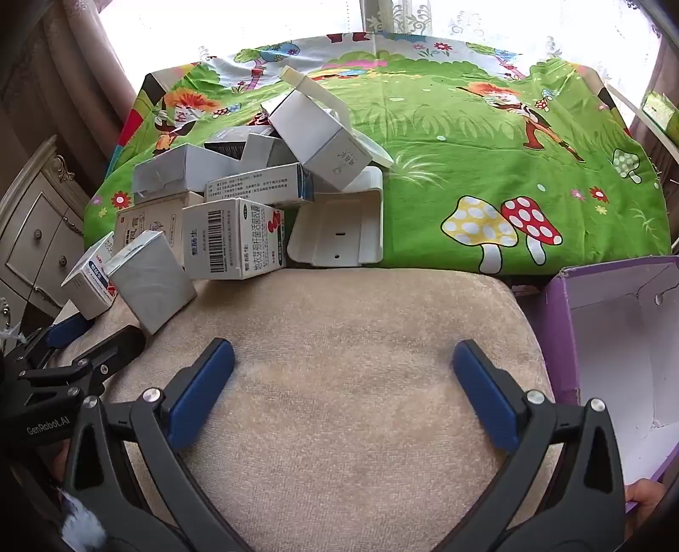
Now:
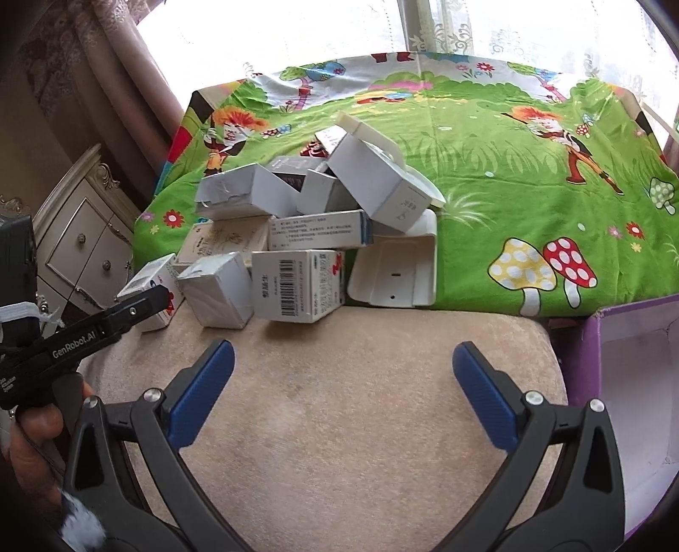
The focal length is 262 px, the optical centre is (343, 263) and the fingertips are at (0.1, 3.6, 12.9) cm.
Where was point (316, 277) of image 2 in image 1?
[246, 228]
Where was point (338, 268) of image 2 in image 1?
[275, 227]
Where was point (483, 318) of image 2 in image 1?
[438, 274]
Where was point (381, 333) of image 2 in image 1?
[321, 291]
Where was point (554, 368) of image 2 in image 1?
[525, 326]
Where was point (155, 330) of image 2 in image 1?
[100, 314]
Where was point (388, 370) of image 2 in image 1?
[328, 330]
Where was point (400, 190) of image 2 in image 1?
[338, 140]
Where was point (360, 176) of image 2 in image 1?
[300, 129]
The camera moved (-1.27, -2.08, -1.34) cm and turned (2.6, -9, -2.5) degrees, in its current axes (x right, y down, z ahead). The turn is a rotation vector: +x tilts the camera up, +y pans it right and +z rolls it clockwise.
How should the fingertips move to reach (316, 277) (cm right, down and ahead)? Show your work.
Same point in image 1: (246, 228)
Lens distortion: small
With the camera's turn undone = (246, 228) rotated by (-2.6, 9, 2.5) degrees = (292, 238)
Shift in y = 238 − 277 = -39 px
Pixels from centre = 238 − 263 = -25 px
Depth = (focal length × move down − pixels from centre × move ahead) / shift = (262 × (-2.08) − (-25) × (-1.34)) / (-39) = (-544.96 − 33.5) / (-39) = -578.46 / (-39) = 14.8 cm
Right of the camera = (x − centre x) × depth / focal length = (316 − 343) × 14.8 / 262 = -1.5 cm
Down from the camera = (y − centre y) × depth / focal length = (277 − 263) × 14.8 / 262 = 0.8 cm
From the fingertips = (right, down, depth) − fingertips = (-1.5, 0.8, 14.8) − (0.1, 3.6, 12.9) = (-1.6, -2.8, 1.9) cm
Between the fingers? no
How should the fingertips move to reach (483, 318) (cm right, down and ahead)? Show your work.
Same point in image 1: (438, 274)
Lens distortion: too large to triangulate
Depth ≈ 16.0 cm
Right of the camera ≈ 9.6 cm
Down from the camera ≈ 3.8 cm
From the fingertips = (right, down, depth) − fingertips = (9.6, 3.8, 16.0) − (0.1, 3.6, 12.9) = (9.5, 0.2, 3.1) cm
Between the fingers? no
